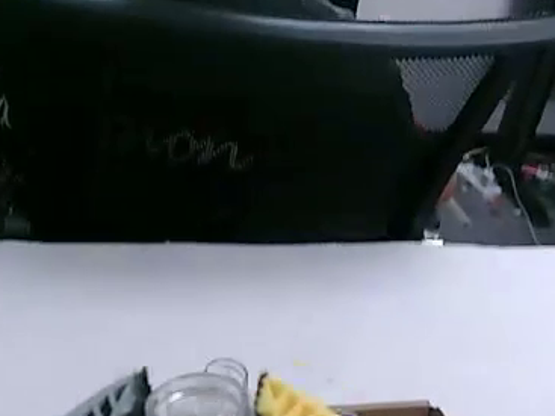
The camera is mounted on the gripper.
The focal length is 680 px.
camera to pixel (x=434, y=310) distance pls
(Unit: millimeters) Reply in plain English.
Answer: Pixel (x=434, y=310) lies at roughly 523 millimeters from the camera.
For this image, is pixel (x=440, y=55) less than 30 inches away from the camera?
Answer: yes
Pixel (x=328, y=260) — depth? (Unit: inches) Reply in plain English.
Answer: Relative to the camera, pixel (x=328, y=260) sits at a depth of 21.9 inches.
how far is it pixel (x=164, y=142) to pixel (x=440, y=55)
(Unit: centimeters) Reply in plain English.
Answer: Pixel (x=164, y=142) and pixel (x=440, y=55) are 25.0 centimeters apart.
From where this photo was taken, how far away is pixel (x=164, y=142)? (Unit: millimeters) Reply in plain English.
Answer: Along the camera's viewing axis, pixel (x=164, y=142) is 625 millimeters out.
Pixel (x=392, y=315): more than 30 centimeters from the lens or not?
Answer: yes
